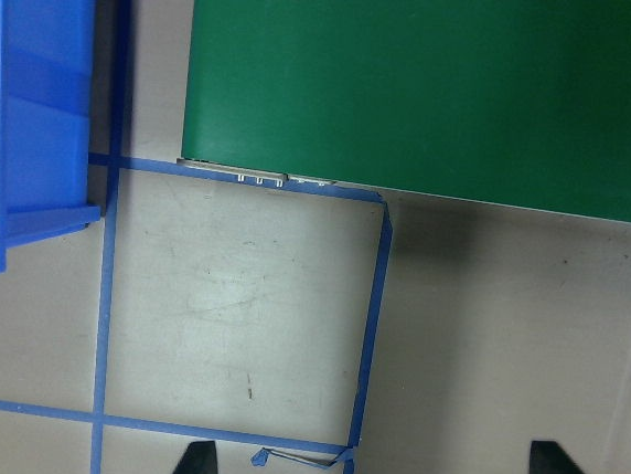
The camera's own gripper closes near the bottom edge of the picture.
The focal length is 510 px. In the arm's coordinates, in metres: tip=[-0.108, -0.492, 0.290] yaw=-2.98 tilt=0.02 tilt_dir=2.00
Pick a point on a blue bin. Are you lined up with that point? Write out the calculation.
Blue bin: pixel (38, 43)
Where the gripper would land: (353, 288)
Offset right in the picture ≈ -0.209 m
Offset up in the picture ≈ 0.187 m
Picture right, in the arm's axes = (cos(yaw), sin(yaw)) = (cos(-2.98), sin(-2.98)) = (-0.987, -0.161)
Picture up, in the arm's axes = (-sin(yaw), cos(yaw)) = (0.161, -0.987)
Move = offset right * picture right + offset up * picture up = -0.209 * (-0.987, -0.161) + 0.187 * (0.161, -0.987) = (0.236, -0.151) m
Target = tip + move = (-0.108, -0.492) + (0.236, -0.151) = (0.128, -0.643) m
Length of the move = sqrt(0.236^2 + (-0.151)^2) = 0.280 m
Lined up (within 0.02 m)? 0.280 >= 0.02, so no
